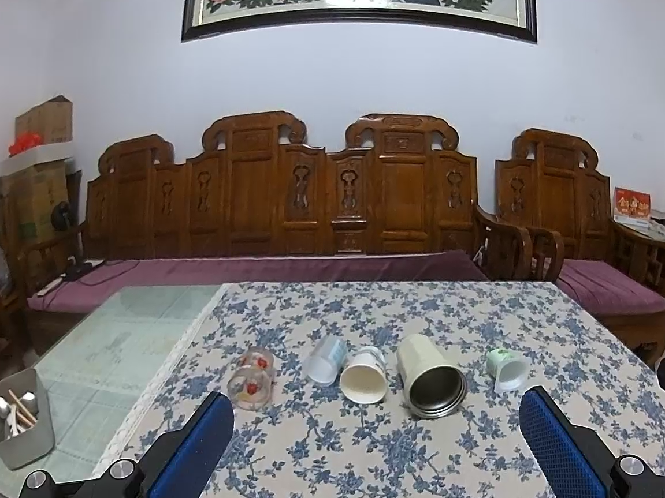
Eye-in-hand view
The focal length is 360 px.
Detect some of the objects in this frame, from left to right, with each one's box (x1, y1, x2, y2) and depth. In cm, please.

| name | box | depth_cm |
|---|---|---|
| wooden sofa | [19, 111, 532, 351] | 158.5 |
| clear plastic cup | [226, 366, 272, 410] | 49.8 |
| clear plastic cup | [236, 346, 275, 381] | 54.0 |
| clear plastic cup | [303, 335, 347, 385] | 55.9 |
| cream paper cup | [339, 346, 388, 405] | 52.7 |
| cream paper cup | [397, 334, 467, 419] | 51.9 |

